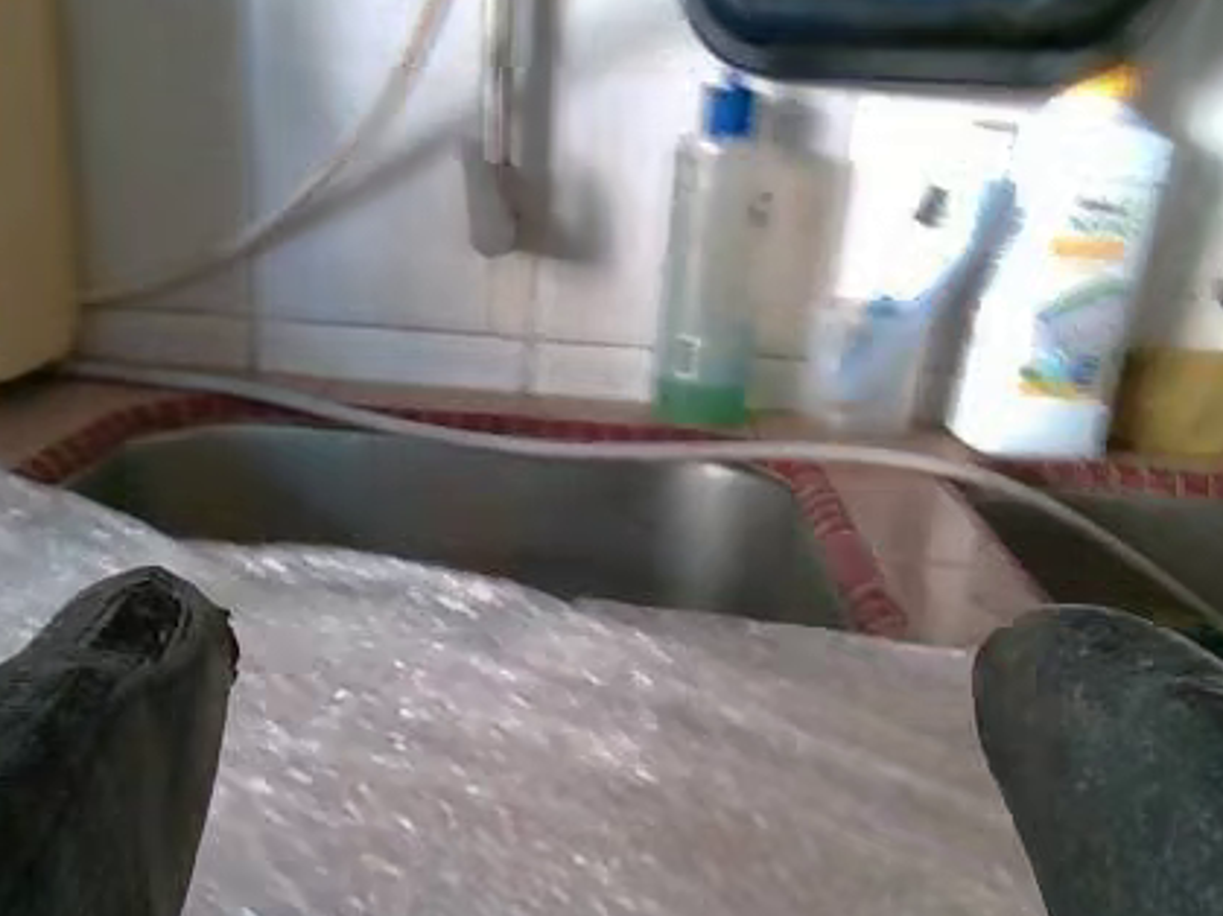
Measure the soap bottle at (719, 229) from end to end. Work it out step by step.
True span ≈ 19.9 cm
Endpoints: (700, 423), (734, 81)
Span in the image = √((734 − 700)² + (423 − 81)²) = 344 px
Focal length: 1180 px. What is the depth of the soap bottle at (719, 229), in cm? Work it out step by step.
Depth = focal length × true span ÷ span in the image = 1180 × 19.9 ÷ 344 = 68.3 cm
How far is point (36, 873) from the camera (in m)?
0.064
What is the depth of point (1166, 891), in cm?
7.4
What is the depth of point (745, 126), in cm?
68.1
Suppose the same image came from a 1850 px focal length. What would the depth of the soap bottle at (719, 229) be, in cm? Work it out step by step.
Depth = focal length × true span ÷ span in the image = 1850 × 19.9 ÷ 344 = 107.0 cm
